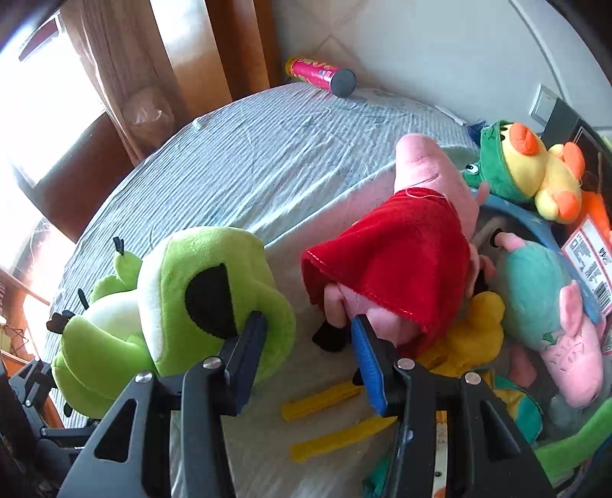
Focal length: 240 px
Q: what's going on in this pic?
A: Two black grippers are reaching over a cloth-covered surface with a big green plush, a pink plush in red and a pile of other soft toys on the right.
Q: Which one is farther, camera-wise: pixel [191, 300] or pixel [409, 198]?
A: I'd go with pixel [409, 198].
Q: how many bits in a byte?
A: 8 bits
Q: Tell me if the pink can at pixel [321, 75] is farther away than the red dress at pixel [394, 261]. Yes or no?
A: Yes
Q: What's the range from the camera to pixel [372, 243]?
A: Roughly 13.3 centimetres.
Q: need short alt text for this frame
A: Robot grippers above colourful plush toys on a pale sheet.
Q: distance from camera to pixel [211, 298]?
A: I'd say 10.4 centimetres.
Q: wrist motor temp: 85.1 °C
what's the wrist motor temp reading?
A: 85.1 °C
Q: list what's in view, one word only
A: Toys
